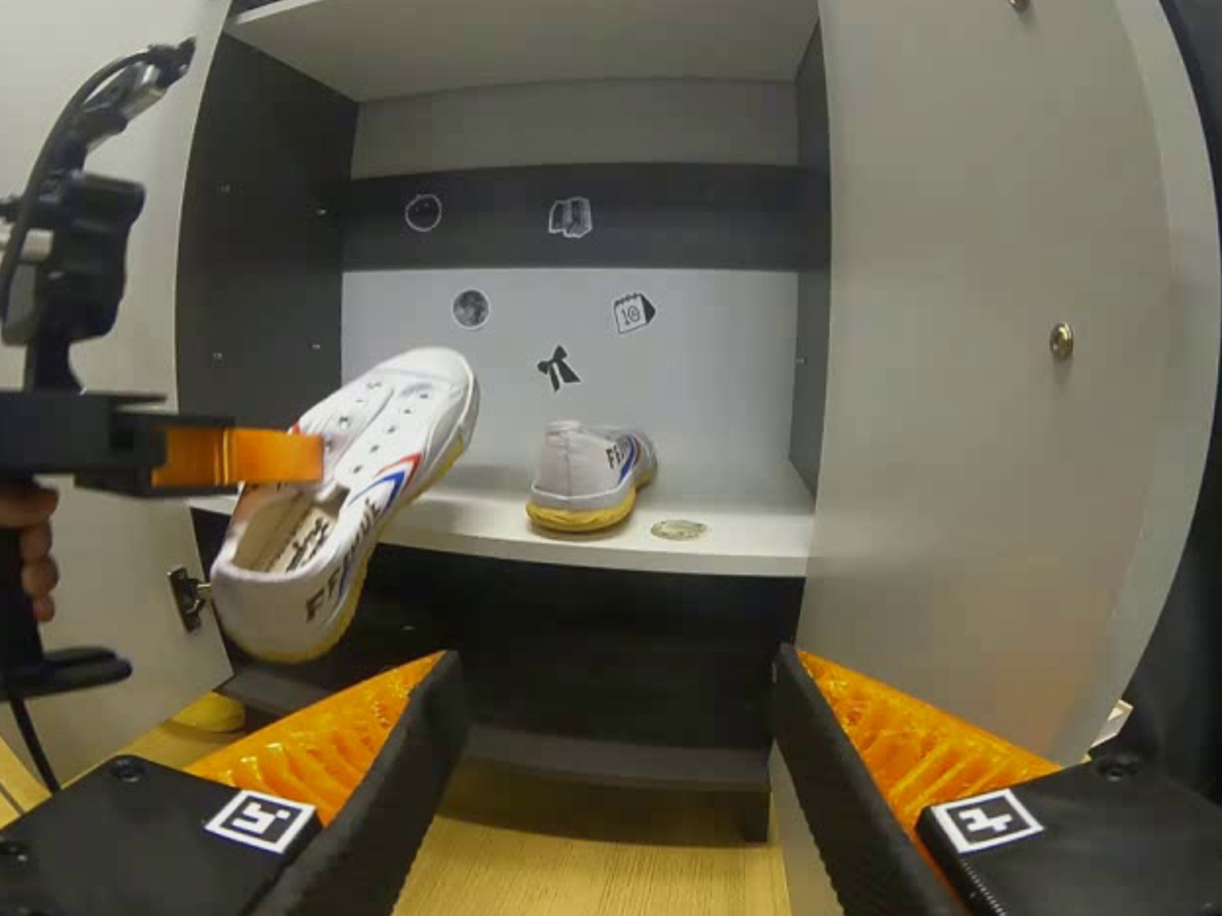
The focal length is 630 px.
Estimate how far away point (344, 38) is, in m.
0.43
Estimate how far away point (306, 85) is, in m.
0.50
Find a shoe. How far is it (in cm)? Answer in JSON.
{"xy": [597, 459], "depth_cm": 39.5}
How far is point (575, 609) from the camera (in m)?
0.60
